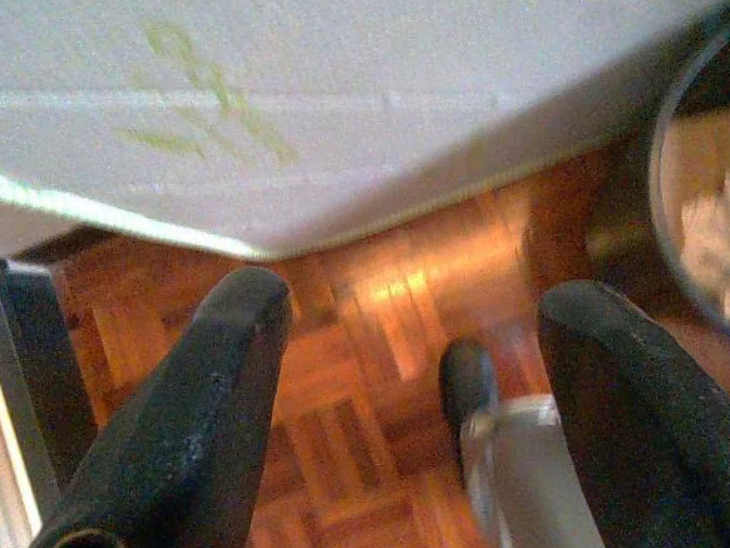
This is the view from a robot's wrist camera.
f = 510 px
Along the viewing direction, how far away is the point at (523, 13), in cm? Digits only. 23.3
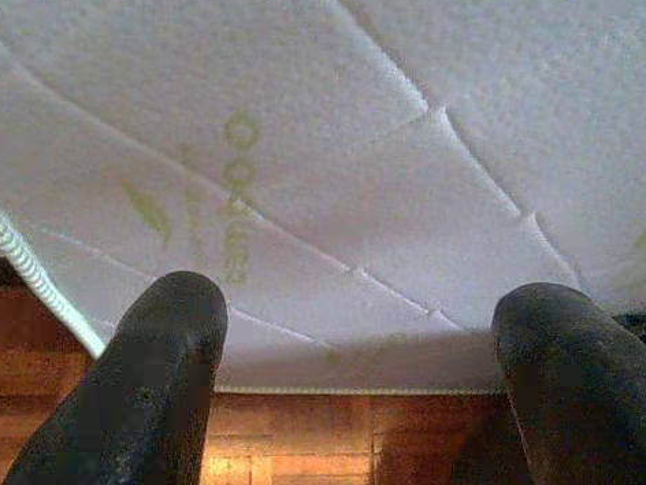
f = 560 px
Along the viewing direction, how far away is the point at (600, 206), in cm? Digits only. 27.4
